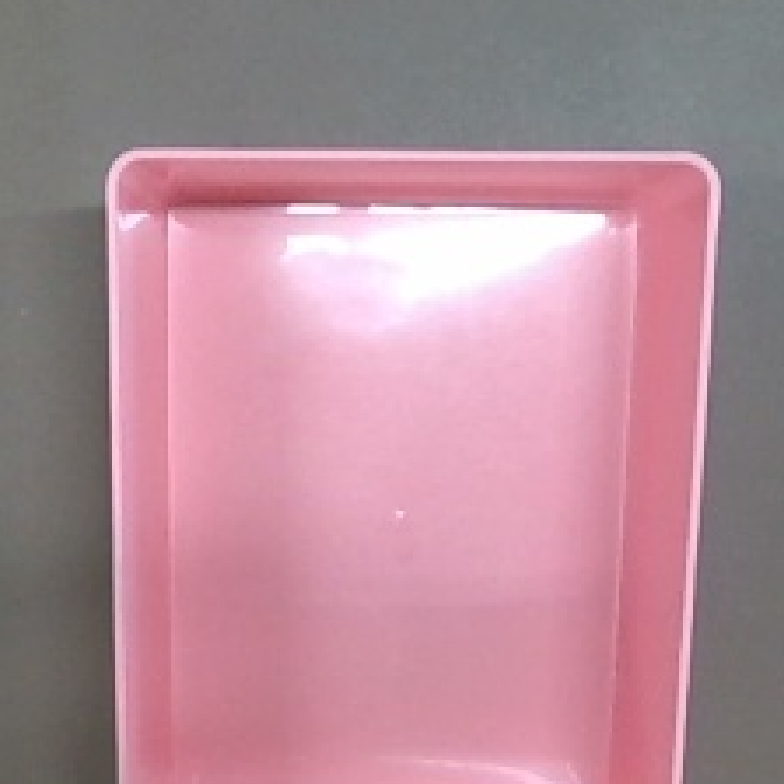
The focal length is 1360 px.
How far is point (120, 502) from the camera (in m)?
0.573
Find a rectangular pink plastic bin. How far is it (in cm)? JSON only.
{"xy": [414, 372], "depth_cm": 64.4}
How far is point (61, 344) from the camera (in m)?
0.645
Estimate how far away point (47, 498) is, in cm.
66.0
